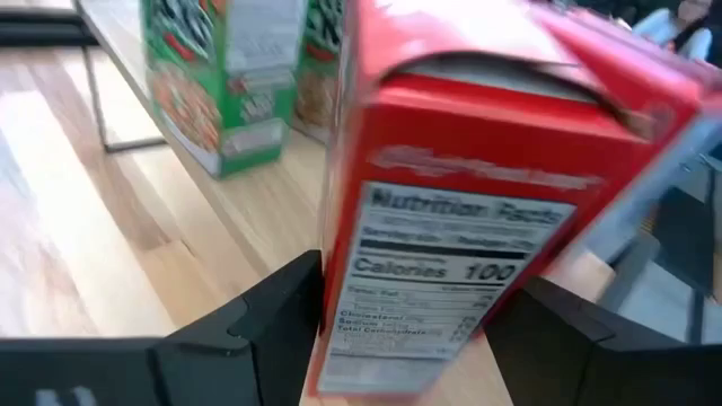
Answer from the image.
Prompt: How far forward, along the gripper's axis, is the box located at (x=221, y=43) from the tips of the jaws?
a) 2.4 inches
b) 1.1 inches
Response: a

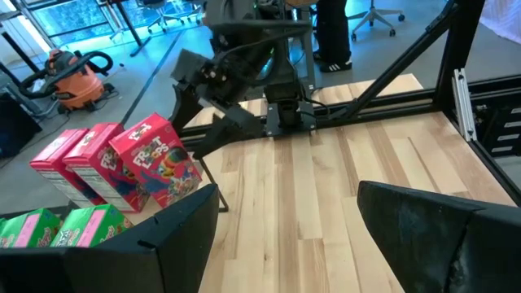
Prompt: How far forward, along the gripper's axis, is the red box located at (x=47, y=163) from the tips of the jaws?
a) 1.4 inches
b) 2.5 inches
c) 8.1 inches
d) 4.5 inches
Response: c

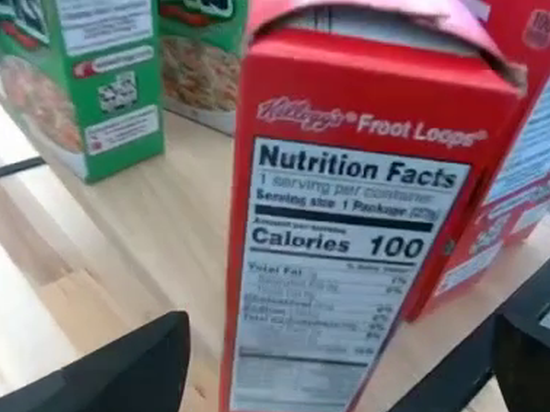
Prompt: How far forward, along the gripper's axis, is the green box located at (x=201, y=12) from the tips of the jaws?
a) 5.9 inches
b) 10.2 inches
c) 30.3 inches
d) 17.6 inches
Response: a

